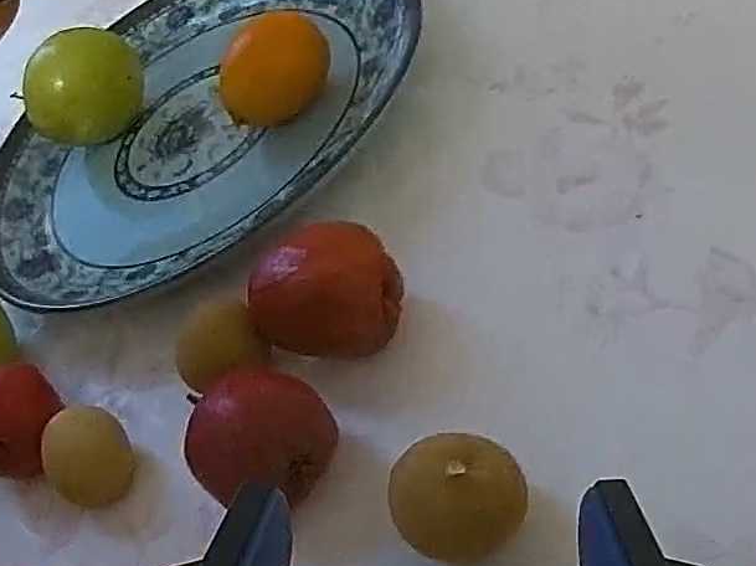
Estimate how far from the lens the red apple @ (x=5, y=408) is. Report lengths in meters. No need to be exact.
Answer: 0.17 meters
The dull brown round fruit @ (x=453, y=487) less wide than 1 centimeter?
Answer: no
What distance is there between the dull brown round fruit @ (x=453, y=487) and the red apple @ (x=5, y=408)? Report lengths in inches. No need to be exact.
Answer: 5 inches
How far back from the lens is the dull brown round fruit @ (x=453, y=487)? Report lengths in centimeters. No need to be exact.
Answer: 13 centimeters
